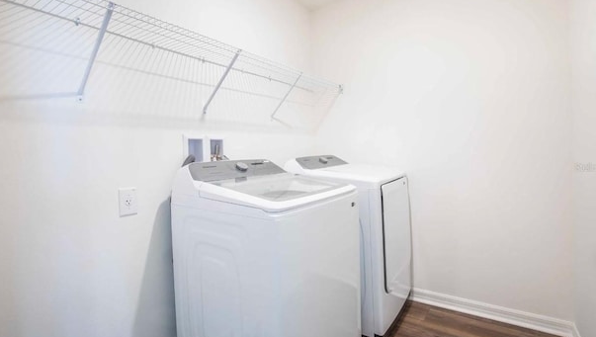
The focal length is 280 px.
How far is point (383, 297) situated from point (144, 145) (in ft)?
5.50

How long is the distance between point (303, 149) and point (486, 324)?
1.97m

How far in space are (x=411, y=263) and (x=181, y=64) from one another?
2.27 m

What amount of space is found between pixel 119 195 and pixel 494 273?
8.16 ft

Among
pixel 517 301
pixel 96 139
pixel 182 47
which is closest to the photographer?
pixel 96 139

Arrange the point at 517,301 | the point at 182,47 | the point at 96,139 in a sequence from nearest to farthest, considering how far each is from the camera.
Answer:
the point at 96,139 → the point at 182,47 → the point at 517,301

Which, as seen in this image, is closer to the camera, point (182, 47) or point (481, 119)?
point (182, 47)

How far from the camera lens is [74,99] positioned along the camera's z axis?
1.22m

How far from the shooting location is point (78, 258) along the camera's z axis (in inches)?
48.5

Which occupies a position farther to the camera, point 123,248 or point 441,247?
point 441,247

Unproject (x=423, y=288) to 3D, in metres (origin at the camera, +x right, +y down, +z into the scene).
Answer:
(1.05, 1.00, 2.34)

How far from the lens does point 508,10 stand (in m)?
1.94

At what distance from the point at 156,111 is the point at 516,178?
2363mm

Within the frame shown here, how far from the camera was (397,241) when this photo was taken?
2030 millimetres

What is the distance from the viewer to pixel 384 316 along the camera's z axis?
1.82 m

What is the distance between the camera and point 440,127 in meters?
2.22

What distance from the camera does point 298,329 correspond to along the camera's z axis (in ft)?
3.59

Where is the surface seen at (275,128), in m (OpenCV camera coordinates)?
(-0.19, -0.33, 2.38)

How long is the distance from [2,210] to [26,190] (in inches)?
3.6

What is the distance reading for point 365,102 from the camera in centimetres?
258

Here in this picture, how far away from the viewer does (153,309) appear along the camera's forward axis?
149 cm

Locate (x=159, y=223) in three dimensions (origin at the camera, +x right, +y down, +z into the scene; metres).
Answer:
(-0.73, 0.29, 1.52)

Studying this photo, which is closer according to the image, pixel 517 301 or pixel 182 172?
pixel 182 172
